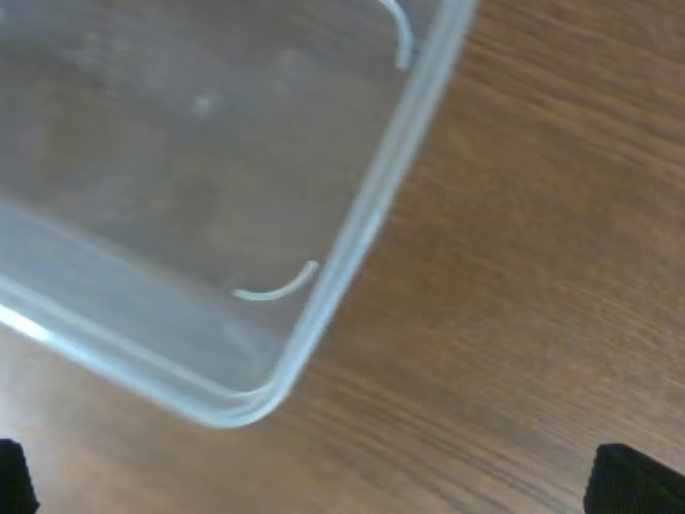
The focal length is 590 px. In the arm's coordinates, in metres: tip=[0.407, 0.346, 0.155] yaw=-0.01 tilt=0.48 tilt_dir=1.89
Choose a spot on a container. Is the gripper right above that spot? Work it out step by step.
Container: at (97, 121)
Spot straight below the gripper: (366, 345)
Offset right in the image ≈ -0.129 m
Offset up in the image ≈ 0.104 m
Image right, in the arm's axes = (cos(yaw), sin(yaw)) = (cos(-0.01), sin(-0.01)) = (1.000, -0.010)
Image up, in the arm's axes = (-sin(yaw), cos(yaw)) = (0.010, 1.000)
Move = offset right * image right + offset up * image up = -0.129 * (1.000, -0.010) + 0.104 * (0.010, 1.000) = (-0.128, 0.105) m
New position = tip + move = (0.407, 0.346) + (-0.128, 0.105) = (0.279, 0.451) m
Distance to move = sqrt((-0.128)^2 + 0.105^2) = 0.166 m
Lined up (within 0.02 m)? 0.166 >= 0.02, so no
